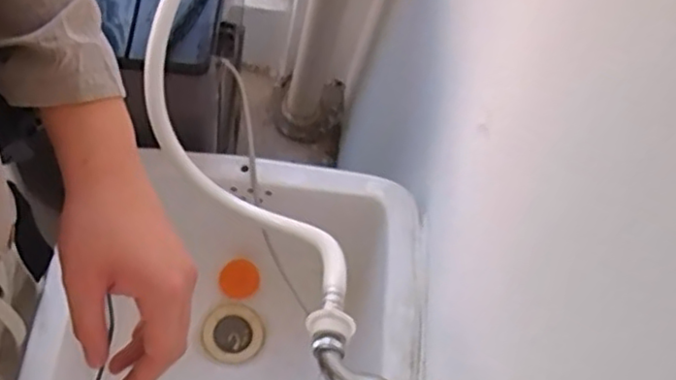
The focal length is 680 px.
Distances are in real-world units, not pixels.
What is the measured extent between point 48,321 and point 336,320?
1.145 feet

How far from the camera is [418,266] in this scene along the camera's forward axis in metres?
0.775

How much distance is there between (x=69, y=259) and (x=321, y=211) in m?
0.428

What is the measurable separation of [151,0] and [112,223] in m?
0.393

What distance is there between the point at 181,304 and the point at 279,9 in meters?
1.317

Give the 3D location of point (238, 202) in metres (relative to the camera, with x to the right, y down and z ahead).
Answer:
(-0.107, 0.013, 0.713)

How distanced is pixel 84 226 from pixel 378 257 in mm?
434

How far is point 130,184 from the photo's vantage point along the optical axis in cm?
41.8

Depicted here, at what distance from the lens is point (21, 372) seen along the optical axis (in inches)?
26.11

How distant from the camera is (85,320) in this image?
40.8 centimetres

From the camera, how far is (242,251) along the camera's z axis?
0.922 meters

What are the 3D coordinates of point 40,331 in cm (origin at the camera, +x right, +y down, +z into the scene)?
(-31.6, 15.1, 67.8)

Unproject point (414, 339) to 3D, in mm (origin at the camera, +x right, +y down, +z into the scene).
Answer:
(75, 159, 744)

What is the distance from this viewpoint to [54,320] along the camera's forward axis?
2.256 ft

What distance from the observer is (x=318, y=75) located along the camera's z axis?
1660 mm

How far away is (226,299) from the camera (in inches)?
36.09

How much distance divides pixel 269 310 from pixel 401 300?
22.2cm

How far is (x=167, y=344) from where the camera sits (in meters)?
0.424
